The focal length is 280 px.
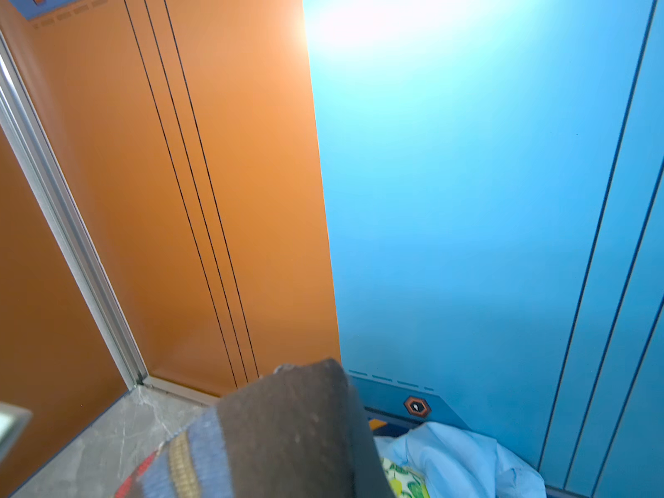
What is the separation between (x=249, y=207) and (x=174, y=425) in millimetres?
517

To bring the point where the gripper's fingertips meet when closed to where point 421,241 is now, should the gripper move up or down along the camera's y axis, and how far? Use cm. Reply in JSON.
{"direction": "up", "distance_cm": 5.8}

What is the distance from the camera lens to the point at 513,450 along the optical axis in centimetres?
45.7

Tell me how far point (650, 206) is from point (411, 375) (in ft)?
1.206

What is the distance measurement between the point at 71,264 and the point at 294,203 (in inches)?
23.52

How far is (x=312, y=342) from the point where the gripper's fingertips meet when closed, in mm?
457

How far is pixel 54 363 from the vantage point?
651 millimetres

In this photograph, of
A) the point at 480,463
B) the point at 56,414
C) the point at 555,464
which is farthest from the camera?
the point at 56,414

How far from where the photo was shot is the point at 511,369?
406 mm

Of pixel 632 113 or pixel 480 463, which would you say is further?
pixel 480 463

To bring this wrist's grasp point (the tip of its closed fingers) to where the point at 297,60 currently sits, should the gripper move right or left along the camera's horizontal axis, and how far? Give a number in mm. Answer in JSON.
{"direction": "left", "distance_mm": 45}

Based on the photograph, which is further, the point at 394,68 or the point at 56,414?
the point at 56,414

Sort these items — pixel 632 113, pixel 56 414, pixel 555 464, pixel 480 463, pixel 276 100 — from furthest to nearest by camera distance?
1. pixel 56 414
2. pixel 555 464
3. pixel 480 463
4. pixel 276 100
5. pixel 632 113

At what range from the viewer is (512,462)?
42.8 centimetres

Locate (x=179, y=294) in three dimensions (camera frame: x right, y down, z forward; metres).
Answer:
(-0.337, 0.092, 0.627)

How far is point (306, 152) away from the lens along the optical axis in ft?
1.295

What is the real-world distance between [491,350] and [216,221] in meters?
0.487

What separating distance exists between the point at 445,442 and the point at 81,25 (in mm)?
850

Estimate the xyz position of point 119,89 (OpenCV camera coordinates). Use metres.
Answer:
(-0.357, -0.252, 0.470)

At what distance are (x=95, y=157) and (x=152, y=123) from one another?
0.605 feet

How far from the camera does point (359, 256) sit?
42.9 centimetres

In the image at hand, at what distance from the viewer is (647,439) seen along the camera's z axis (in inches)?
14.61

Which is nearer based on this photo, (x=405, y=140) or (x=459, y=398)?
(x=405, y=140)

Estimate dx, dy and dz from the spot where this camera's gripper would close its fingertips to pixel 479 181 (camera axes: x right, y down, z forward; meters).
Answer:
(0.176, -0.123, 0.234)

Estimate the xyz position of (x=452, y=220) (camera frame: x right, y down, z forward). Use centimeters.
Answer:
(15.6, -3.5, 35.9)

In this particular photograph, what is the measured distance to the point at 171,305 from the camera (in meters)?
0.654

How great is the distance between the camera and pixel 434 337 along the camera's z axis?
434 millimetres
